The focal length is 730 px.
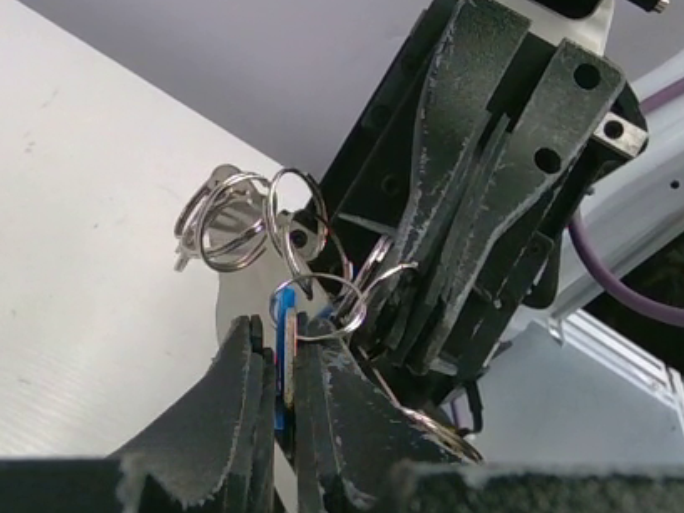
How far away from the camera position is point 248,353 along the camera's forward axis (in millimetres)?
114

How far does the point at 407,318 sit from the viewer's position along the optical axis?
147mm

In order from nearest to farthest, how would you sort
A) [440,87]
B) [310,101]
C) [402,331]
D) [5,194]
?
[402,331]
[440,87]
[5,194]
[310,101]

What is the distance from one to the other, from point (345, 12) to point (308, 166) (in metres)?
0.18

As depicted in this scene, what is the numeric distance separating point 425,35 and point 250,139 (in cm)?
59.8

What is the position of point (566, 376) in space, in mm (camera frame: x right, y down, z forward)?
(246, 133, 818)

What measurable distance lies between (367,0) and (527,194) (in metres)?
0.57

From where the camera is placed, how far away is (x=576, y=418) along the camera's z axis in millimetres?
776

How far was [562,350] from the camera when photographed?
848mm

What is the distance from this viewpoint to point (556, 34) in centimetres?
23.2

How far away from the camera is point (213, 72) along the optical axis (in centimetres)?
75.3

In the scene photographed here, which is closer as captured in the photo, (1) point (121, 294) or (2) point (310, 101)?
(1) point (121, 294)

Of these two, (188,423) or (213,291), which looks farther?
(213,291)

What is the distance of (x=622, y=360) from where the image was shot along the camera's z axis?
91.9 cm

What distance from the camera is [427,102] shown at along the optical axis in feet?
0.64

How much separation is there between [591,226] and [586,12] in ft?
0.97

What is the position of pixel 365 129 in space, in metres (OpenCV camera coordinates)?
(0.007, -0.040, 0.228)

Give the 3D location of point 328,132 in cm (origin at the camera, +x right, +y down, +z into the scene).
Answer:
(-1.6, -13.6, 79.5)

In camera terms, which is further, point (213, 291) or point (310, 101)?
point (310, 101)

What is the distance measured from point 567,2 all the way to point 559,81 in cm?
4.4

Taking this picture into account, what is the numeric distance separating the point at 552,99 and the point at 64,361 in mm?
373

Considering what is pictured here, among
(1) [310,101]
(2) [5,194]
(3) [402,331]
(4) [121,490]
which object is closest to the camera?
(4) [121,490]

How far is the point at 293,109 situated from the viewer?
0.78m
